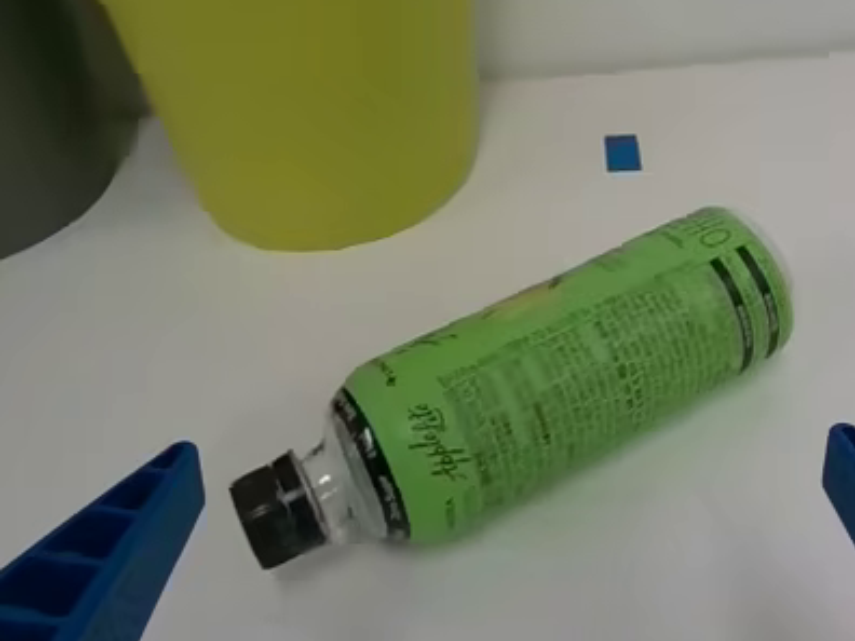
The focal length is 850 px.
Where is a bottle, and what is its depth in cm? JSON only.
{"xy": [454, 430], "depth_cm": 26.3}
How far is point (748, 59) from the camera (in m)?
0.565
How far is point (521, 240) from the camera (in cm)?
42.8
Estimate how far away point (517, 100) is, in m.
0.548
